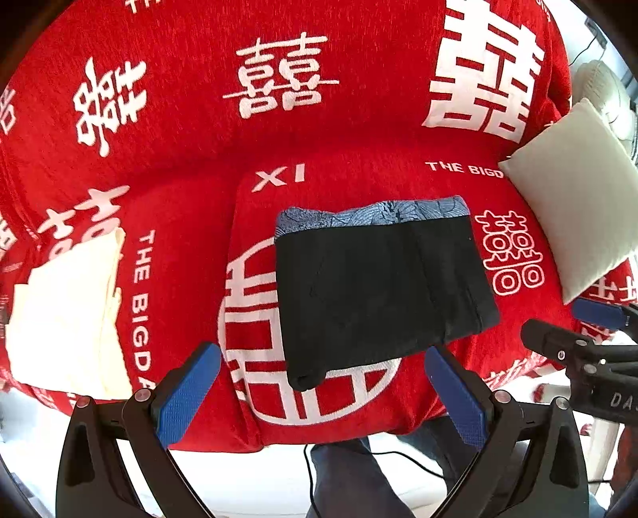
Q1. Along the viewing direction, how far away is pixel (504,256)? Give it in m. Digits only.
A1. 0.366

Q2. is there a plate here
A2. no

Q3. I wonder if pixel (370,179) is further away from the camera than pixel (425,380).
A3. yes

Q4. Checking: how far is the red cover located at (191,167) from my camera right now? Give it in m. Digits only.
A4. 0.409

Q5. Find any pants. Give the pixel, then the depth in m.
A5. (379,287), 0.276m

